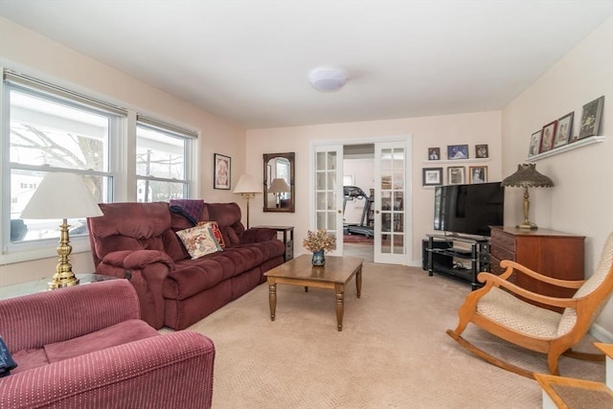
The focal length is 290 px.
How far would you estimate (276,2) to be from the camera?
189cm

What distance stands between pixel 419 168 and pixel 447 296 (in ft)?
6.84

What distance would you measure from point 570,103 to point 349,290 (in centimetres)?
274

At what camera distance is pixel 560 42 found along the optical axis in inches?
93.7

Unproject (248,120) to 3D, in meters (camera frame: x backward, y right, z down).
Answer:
(-4.70, -0.95, -1.39)

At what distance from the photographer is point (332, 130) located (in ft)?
16.1

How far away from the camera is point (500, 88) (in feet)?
11.0

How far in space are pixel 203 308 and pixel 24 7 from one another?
256 cm

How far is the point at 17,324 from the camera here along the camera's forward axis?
1219mm

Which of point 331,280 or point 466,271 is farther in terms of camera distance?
point 466,271

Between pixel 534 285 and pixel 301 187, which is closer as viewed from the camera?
pixel 534 285

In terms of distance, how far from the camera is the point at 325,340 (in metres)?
2.15

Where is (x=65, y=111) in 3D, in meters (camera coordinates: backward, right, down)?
(-2.61, -2.19, -0.85)

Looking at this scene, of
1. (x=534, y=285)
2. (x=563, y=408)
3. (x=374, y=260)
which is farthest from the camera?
(x=374, y=260)

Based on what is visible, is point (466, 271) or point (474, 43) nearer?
point (474, 43)

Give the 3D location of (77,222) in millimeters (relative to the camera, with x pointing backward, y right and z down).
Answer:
(-2695, -2160, 171)

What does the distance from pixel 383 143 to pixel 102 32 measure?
149 inches

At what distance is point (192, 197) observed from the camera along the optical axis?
4059 mm

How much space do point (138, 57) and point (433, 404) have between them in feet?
11.3

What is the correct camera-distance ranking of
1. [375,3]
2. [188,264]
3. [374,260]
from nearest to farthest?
1. [375,3]
2. [188,264]
3. [374,260]

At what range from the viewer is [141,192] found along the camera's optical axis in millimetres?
3367

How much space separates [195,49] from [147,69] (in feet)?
2.42

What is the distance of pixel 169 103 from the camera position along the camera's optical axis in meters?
3.55
